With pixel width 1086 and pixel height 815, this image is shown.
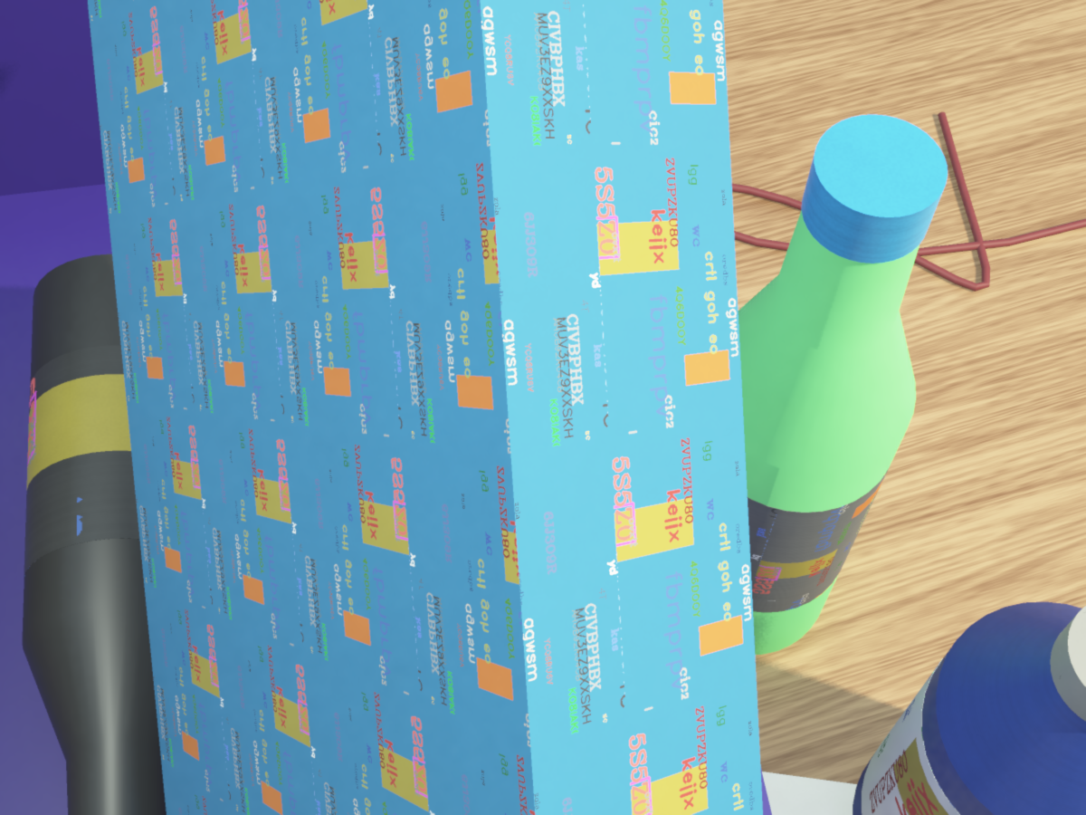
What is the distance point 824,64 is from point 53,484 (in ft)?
1.276

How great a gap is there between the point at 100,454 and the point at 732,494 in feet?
0.864

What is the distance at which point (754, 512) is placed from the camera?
0.409m

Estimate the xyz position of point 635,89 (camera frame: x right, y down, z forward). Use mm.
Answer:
(17, -59, 261)

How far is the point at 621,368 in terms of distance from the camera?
0.262 meters

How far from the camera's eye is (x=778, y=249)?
1.939 feet

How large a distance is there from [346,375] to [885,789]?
23.2 cm

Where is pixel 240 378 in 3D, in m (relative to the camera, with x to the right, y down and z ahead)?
(-0.073, -0.007, 0.340)

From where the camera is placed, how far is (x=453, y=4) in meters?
0.247

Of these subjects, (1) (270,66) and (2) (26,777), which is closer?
(1) (270,66)

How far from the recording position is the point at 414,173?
0.866 ft

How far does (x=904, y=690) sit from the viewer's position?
495 mm

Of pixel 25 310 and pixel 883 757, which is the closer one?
pixel 883 757

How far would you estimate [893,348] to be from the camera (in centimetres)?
36.4

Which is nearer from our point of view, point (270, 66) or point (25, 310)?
point (270, 66)

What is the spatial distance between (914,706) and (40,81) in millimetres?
397

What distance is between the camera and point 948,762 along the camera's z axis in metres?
0.370
